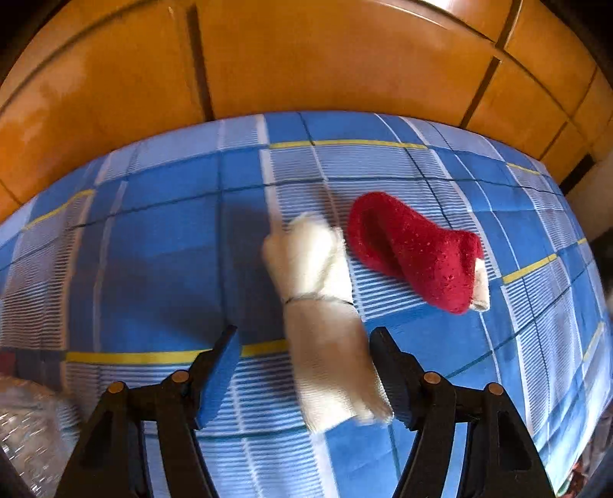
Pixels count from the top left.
- What is the distance between the rolled cream sock at (326, 322) and the blue checked bedspread at (153, 249), measured point to point?
- 12 cm
- So how far away from us is the surface at (492, 343) in this picture?
- 13 cm
- The blue checked bedspread at (153, 249) is how far from the camera?
- 14 cm
- Looking at this photo, is the rolled cream sock at (326, 322) farther from the camera than the surface at (265, 213)? Return a boolean.
- false
- How far off is the surface at (294, 449) from whoever took this picture?
- 10 cm
- Find the distance between the surface at (316, 76) and the camera.
- 20 cm
- Compared with the surface at (153, 123), is the surface at (287, 291) closer to the camera? Return a boolean.
- true
- Report the depth value at the surface at (289, 369).
- 12 cm
